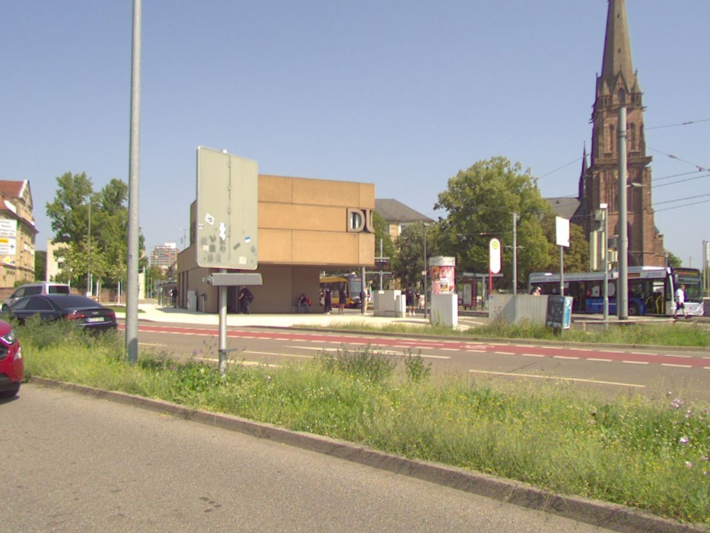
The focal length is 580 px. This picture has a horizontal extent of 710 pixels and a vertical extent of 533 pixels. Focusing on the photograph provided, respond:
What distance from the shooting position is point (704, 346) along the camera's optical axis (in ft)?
48.5

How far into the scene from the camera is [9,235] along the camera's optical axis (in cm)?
3799

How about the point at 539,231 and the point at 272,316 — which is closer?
the point at 272,316

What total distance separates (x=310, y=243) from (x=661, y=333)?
1917 cm

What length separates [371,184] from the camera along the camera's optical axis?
34.3 metres

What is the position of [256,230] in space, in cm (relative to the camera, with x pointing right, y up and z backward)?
(-149, 53, -874)

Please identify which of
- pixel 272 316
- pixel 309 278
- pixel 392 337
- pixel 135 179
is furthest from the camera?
pixel 309 278

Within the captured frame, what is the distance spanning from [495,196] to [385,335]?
63.5 meters

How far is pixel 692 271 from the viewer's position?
34.0m

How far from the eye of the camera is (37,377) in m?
8.51

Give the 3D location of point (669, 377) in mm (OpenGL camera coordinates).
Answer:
(5307, -1833, -10193)

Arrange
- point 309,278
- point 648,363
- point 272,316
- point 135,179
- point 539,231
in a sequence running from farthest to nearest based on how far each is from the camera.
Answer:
1. point 539,231
2. point 309,278
3. point 272,316
4. point 648,363
5. point 135,179

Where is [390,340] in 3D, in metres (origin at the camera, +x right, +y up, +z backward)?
(1.04, -2.17, -17.77)

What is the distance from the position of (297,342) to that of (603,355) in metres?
8.12

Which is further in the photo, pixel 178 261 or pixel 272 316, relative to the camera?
pixel 178 261

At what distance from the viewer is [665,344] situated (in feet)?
50.5

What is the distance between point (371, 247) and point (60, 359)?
26.2 m

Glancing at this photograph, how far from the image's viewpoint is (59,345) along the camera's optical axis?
33.7 feet

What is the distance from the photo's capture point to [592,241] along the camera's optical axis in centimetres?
2220

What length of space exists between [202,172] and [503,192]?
75035mm

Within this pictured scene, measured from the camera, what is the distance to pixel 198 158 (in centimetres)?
779

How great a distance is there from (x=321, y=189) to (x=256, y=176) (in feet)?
80.5

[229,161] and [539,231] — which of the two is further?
[539,231]
